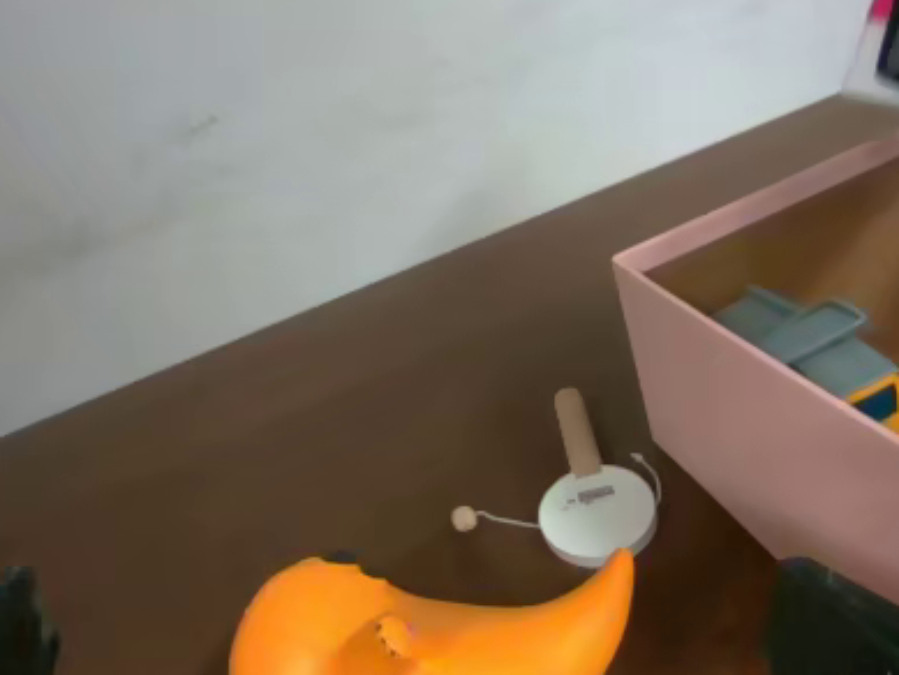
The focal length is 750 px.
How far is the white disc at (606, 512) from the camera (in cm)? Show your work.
Real size ≈ 5.0 cm
Endpoints: (543, 534), (655, 497)
Size in the image = √((655 - 543)² + (534 - 497)²) = 118 px
Distance = focal length × real size / size in the image = 750 × 5.0 / 118 = 31.8 cm
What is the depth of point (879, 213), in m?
0.331
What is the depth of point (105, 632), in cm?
38.0
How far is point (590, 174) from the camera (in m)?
0.633
